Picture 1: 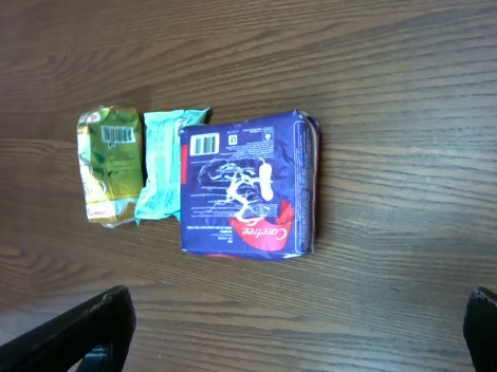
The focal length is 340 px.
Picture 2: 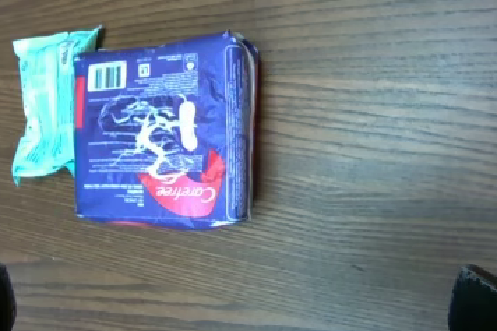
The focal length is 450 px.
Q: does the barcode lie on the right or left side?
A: left
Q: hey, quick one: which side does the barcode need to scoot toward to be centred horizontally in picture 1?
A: right
